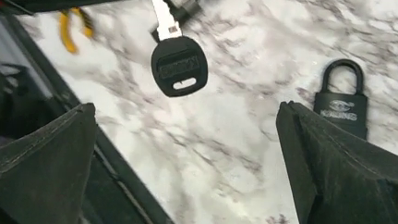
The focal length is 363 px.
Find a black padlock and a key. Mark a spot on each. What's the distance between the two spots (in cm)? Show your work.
Black padlock: pixel (342, 101), depth ≈ 35.7 cm
Key: pixel (178, 66), depth ≈ 17.3 cm
Difference in the image plane ≈ 15.3 cm
Depth difference = 35.7 − 17.3 = 18.4 cm
Distance = √(difference in the image plane² + depth difference²) = √(15.3² + 18.4²) = 23.9 cm
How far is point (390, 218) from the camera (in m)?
0.06
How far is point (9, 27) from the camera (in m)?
0.66
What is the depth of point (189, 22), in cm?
49.5
